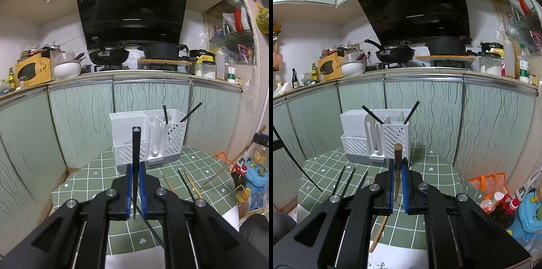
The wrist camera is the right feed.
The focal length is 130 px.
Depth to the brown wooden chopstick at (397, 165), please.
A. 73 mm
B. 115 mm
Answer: B. 115 mm
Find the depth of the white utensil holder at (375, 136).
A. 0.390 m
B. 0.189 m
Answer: A. 0.390 m
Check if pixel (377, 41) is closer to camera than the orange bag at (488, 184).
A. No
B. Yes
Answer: A. No
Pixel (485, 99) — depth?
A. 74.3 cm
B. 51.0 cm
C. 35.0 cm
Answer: B. 51.0 cm
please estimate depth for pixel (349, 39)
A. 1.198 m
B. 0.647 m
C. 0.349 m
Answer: A. 1.198 m
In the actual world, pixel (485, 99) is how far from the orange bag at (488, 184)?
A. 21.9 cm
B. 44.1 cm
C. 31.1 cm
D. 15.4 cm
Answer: B. 44.1 cm
